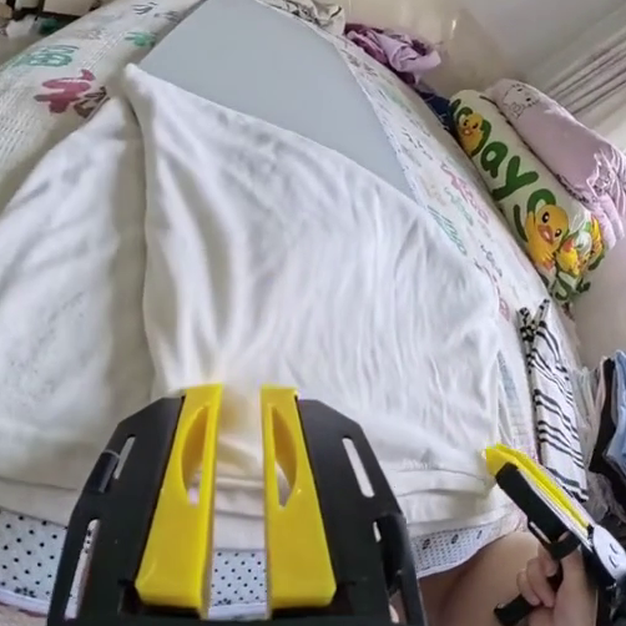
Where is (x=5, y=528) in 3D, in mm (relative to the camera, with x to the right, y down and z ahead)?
(-140, 95, 97)

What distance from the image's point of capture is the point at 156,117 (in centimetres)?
27.2

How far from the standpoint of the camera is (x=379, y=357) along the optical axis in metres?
0.32

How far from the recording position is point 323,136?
55.5 centimetres

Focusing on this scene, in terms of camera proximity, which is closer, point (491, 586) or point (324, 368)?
point (324, 368)

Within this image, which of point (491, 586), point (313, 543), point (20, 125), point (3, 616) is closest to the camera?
point (313, 543)

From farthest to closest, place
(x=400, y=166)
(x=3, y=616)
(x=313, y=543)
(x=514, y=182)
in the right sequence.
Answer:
(x=514, y=182)
(x=400, y=166)
(x=3, y=616)
(x=313, y=543)

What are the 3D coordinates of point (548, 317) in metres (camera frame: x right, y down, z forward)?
(0.565, -0.013, 0.754)

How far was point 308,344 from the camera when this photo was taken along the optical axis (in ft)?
0.85

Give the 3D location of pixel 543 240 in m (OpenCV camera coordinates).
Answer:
(0.996, -0.344, 1.359)

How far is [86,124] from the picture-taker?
244 mm

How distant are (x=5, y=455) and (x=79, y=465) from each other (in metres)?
0.04

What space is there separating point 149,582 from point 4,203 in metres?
0.28

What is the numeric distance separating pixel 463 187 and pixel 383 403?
3.491 feet

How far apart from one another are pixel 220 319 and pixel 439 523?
28.2cm

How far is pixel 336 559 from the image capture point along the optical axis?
0.06 meters

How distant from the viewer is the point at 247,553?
6.98 inches

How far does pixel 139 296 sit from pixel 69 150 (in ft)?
0.48

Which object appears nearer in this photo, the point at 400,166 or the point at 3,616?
the point at 3,616

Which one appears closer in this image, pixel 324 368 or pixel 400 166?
pixel 324 368

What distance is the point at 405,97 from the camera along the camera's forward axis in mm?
1542

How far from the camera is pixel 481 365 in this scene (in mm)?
435

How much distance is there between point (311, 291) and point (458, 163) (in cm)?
137.7
